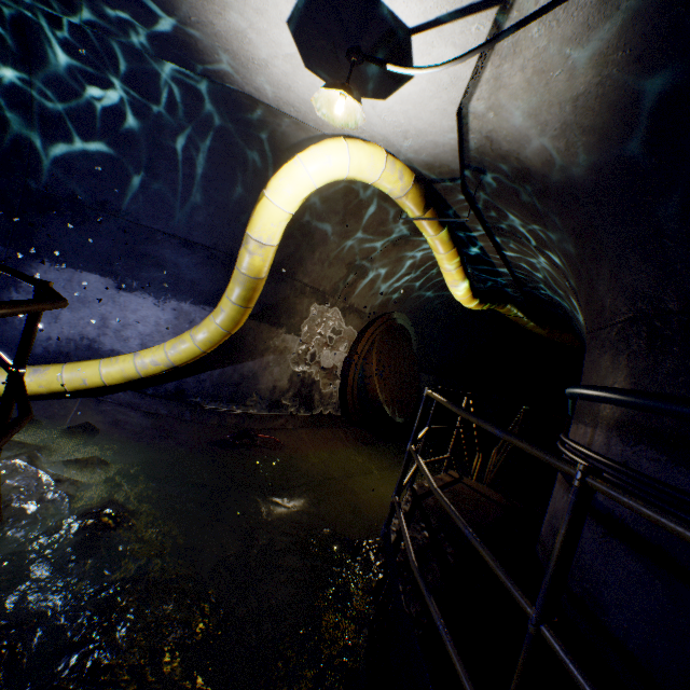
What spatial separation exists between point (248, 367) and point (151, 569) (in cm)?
344

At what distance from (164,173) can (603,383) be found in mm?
5936

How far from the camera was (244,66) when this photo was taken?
3432 mm

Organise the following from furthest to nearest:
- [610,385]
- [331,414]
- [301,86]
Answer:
1. [331,414]
2. [301,86]
3. [610,385]

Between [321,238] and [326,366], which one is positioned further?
[326,366]

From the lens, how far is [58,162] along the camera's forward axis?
4883 mm

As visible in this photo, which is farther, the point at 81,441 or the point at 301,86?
the point at 81,441

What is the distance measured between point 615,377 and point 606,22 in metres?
2.35

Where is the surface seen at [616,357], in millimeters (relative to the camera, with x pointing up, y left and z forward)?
(-100, -2194, 2791)

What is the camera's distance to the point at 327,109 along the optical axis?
2.99 metres

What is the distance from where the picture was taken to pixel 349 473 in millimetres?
6465

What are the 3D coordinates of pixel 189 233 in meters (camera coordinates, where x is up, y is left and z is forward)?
(1.73, 2.41, 5.35)

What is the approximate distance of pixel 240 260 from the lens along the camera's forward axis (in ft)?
14.3

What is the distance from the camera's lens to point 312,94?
11.6 ft

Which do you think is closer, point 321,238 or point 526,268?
point 321,238

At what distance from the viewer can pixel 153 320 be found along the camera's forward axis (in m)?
5.46

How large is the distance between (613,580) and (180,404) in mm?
5521

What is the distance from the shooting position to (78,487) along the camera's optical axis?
347cm

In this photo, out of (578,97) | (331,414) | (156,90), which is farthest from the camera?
(331,414)

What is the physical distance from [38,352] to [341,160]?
528 cm

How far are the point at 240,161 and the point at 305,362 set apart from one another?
3692 mm

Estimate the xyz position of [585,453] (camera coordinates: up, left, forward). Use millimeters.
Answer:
(-869, -1933, 2768)

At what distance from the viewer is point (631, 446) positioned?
2.38 metres
